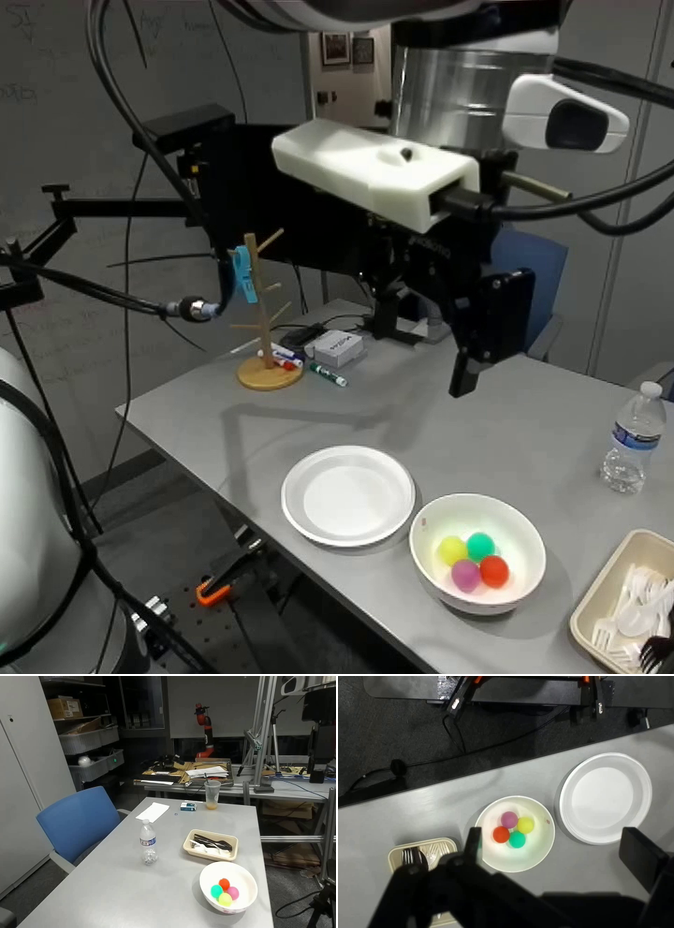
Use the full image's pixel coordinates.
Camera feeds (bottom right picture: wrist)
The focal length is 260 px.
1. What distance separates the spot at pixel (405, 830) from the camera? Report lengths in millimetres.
It's roughly 605 mm from the lens.
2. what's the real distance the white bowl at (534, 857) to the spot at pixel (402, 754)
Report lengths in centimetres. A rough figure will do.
Straight line: 101 cm.
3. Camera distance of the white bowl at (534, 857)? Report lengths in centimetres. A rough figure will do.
60 cm from the camera.
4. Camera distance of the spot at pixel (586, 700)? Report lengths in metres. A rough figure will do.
I'd estimate 0.54 m.
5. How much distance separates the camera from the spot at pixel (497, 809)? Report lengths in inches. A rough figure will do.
About 23 in from the camera.
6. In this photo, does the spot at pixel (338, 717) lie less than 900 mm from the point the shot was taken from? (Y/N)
N
